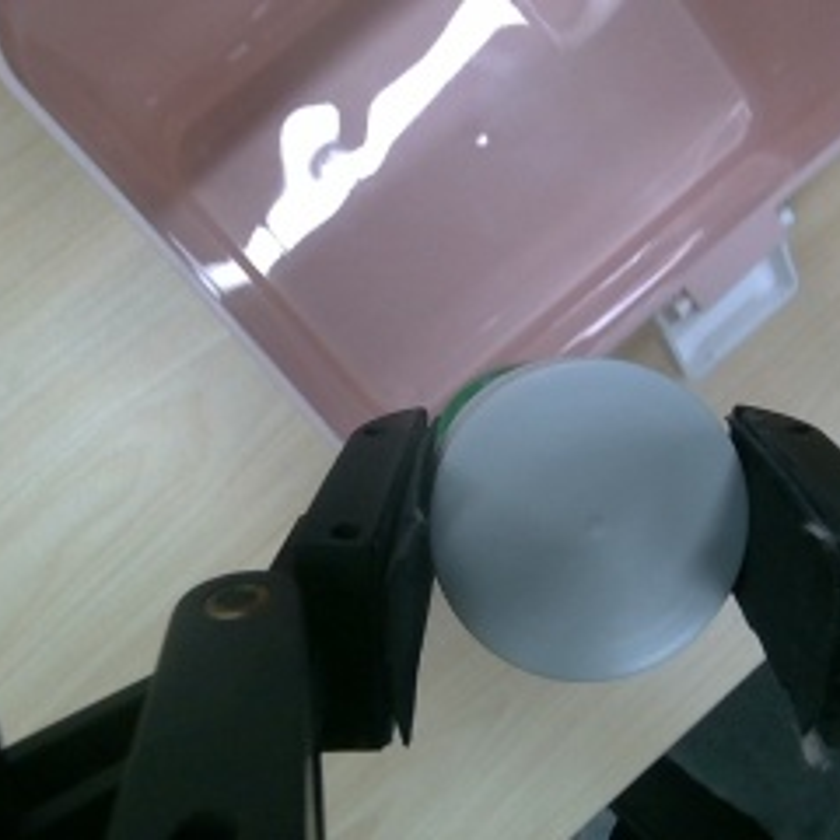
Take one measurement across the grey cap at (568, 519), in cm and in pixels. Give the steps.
Real size: about 3.8 cm
Endpoints: (432, 519), (747, 519)
Size in the image = 747 - 432 = 315 px
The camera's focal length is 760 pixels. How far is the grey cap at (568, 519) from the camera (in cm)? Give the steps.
Distance from the camera = focal length * real size / size in the image = 760 * 3.8 / 315 = 9.2 cm
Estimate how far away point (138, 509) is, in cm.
29.8
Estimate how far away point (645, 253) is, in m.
0.317
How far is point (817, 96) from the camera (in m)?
0.279
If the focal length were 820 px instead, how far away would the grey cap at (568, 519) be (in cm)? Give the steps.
Distance from the camera = focal length * real size / size in the image = 820 * 3.8 / 315 = 9.9 cm
